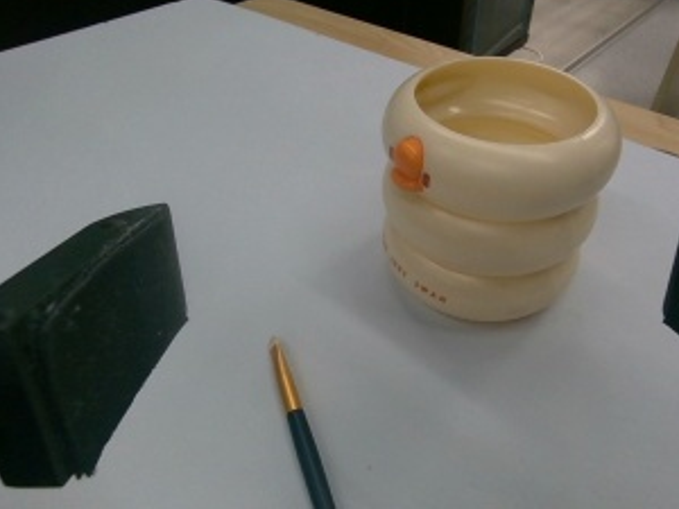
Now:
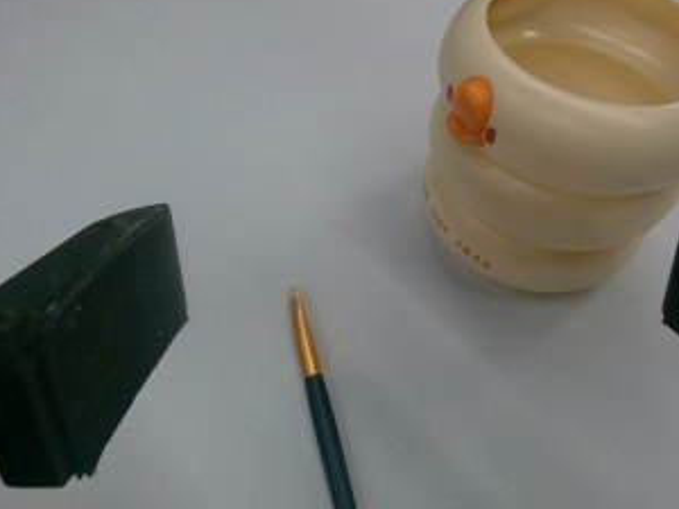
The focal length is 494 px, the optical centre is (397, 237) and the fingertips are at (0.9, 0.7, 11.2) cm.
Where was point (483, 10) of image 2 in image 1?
[411, 90]
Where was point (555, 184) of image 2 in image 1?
[485, 214]
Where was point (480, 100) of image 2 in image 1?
[414, 153]
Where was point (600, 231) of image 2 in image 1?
[534, 254]
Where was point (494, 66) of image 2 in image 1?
[423, 128]
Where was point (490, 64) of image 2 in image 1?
[419, 126]
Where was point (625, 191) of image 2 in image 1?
[542, 212]
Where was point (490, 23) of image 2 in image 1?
[419, 100]
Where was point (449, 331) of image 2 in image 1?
[416, 362]
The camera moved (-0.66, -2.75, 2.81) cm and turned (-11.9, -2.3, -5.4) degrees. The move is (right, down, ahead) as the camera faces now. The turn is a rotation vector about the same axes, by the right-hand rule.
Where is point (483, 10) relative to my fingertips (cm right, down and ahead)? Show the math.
Same point in image 1: (411, 90)
Lens distortion: small
With the camera's turn undone = (411, 90) rotated by (11.9, 2.3, 5.4) degrees = (453, -28)
Disparity in y = -28 - 10 = -38 px
Pixels from centre = -28 - 237 = -265 px
Depth = (focal length · move down - pixels from centre · move ahead) / disparity = (494 · (-2.75) - (-265) · 2.81) / (-38) = (-1358.5 - (-744.65)) / (-38) = -613.85 / (-38) = 16.2 cm
Right of the camera = (x - centre x) · depth / focal length = (483 - 397) · 16.2 / 494 = 2.8 cm
Down from the camera = (y - centre y) · depth / focal length = (10 - 237) · 16.2 / 494 = -7.4 cm
Offset = (right, down, depth) - fingertips = (2.8, -7.4, 16.2) - (0.9, 0.7, 11.2) = (1.9, -8.1, 5.0) cm
If I closed now, would that point be between the fingertips? no
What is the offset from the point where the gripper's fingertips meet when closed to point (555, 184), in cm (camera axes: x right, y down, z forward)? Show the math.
Same point in image 1: (485, 214)
Lens distortion: small
With the camera's turn undone = (485, 214) rotated by (11.9, 2.3, 5.4) degrees = (515, 118)
Disparity in y = 118 - 184 = -66 px
Pixels from centre = 118 - 237 = -119 px
Depth = (focal length · move down - pixels from centre · move ahead) / disparity = (494 · (-2.75) - (-119) · 2.81) / (-66) = (-1358.5 - (-334.39)) / (-66) = -1024.11 / (-66) = 15.5 cm
Right of the camera = (x - centre x) · depth / focal length = (555 - 397) · 15.5 / 494 = 5.0 cm
Down from the camera = (y - centre y) · depth / focal length = (184 - 237) · 15.5 / 494 = -1.7 cm
Offset = (right, down, depth) - fingertips = (5.0, -1.7, 15.5) - (0.9, 0.7, 11.2) = (4.1, -2.4, 4.3) cm
If I closed now, would that point be between the fingertips? no
